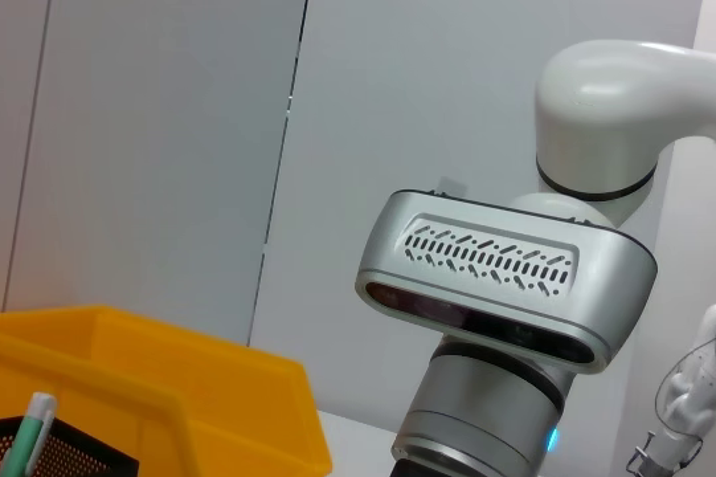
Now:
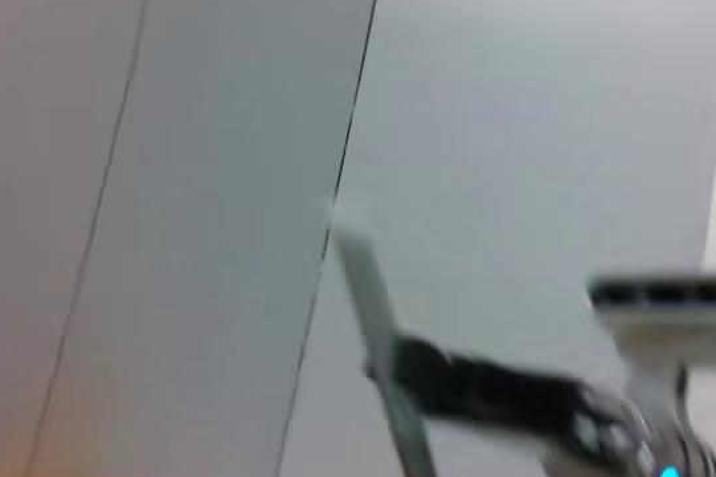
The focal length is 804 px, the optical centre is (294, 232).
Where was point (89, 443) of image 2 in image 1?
[64, 270]
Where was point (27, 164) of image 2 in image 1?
out of view
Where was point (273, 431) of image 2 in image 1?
[250, 253]
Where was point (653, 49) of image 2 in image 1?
out of view
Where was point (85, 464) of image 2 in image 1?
[62, 291]
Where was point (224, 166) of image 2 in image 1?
out of view
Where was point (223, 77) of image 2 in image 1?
out of view
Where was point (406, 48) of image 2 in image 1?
out of view
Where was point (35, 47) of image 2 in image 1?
out of view
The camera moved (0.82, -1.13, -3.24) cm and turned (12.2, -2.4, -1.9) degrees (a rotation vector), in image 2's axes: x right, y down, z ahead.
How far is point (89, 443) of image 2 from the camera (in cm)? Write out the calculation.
Match in image 1: (64, 270)
Lens distortion: small
Corrected for the turn = (64, 270) rotated by (-12.2, 2.4, 1.9) degrees = (89, 437)
Shift in y = 437 - 443 = -6 px, too small to triangulate
Estimated depth: about 62.3 cm
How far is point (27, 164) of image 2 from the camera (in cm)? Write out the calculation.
Match in image 1: out of view, so can't triangulate
Estimated depth: about 53.4 cm
